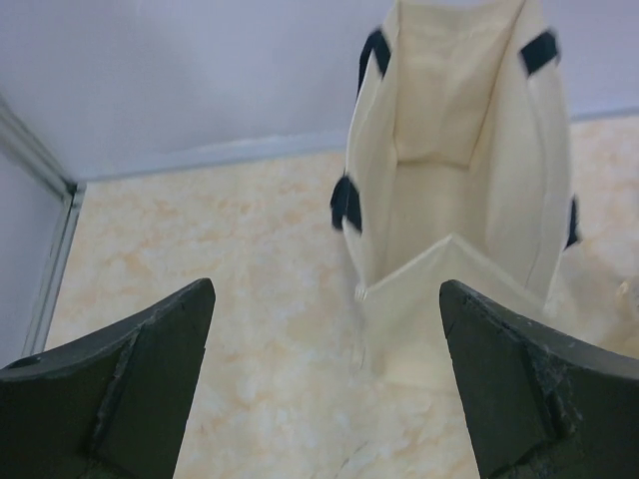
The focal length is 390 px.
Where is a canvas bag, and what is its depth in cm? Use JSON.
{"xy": [453, 187], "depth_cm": 57.4}
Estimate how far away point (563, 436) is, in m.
0.072
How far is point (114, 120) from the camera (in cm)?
58.1
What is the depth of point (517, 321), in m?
0.104
